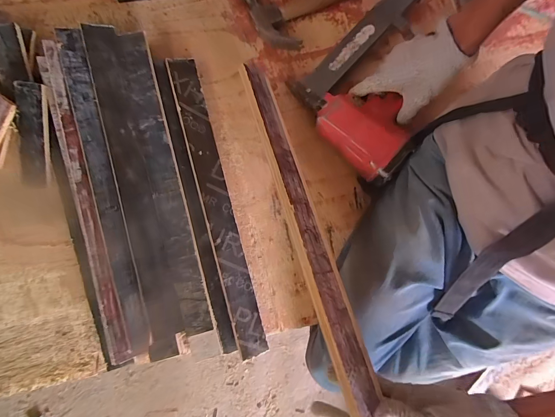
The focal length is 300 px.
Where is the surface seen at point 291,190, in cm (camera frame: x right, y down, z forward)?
(1.9, -2.4, 39.9)

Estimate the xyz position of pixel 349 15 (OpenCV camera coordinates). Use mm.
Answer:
(135, -362, 559)

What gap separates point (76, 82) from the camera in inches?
18.08

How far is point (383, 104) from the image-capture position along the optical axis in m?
0.495

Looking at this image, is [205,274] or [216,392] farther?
[216,392]

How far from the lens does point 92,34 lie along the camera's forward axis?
47.3 cm

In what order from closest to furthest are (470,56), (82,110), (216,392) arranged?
(470,56) < (82,110) < (216,392)

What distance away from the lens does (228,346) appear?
0.491 meters

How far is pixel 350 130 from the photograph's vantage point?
1.521 ft

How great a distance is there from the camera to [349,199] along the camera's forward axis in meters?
0.534

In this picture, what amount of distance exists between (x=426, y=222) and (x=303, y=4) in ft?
1.405

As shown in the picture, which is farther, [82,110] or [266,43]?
[266,43]

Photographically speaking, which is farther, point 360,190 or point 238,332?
point 360,190

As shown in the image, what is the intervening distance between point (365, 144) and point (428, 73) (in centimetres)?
12.2

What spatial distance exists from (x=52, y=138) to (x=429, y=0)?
70.5 centimetres

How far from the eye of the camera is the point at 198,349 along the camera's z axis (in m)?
0.481

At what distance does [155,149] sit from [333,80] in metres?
0.316

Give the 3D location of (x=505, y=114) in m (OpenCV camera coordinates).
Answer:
(0.256, -0.105, 0.334)

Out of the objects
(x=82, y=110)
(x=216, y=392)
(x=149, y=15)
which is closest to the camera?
(x=82, y=110)

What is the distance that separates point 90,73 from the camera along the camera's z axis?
461 millimetres

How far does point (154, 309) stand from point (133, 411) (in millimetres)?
951

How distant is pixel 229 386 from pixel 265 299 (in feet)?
2.688

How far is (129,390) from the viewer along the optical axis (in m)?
1.118
